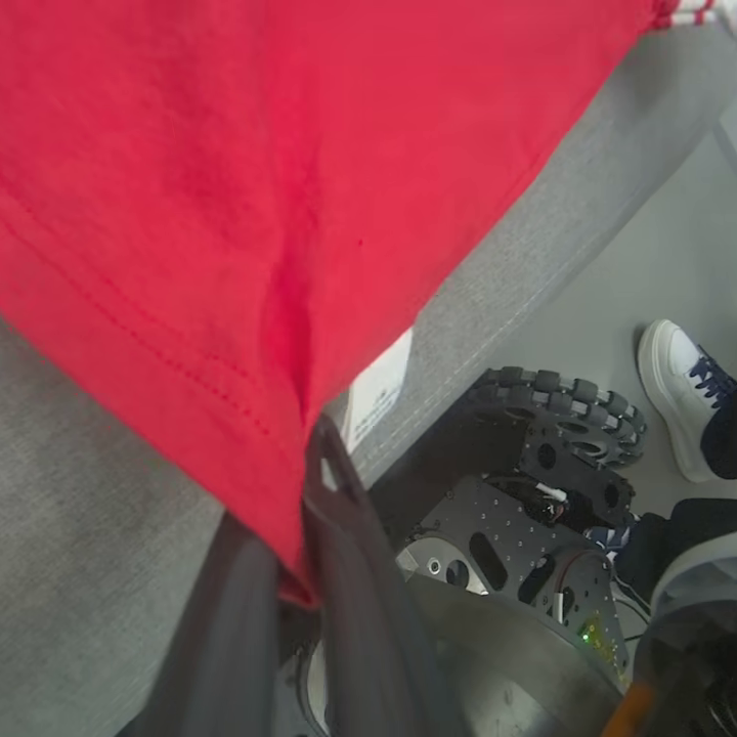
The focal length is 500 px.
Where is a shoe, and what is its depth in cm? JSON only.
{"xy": [691, 387], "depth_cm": 80.1}
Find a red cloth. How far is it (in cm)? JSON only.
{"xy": [86, 105], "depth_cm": 11.0}
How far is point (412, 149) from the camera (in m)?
0.16
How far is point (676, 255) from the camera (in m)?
0.89
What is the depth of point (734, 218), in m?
0.99
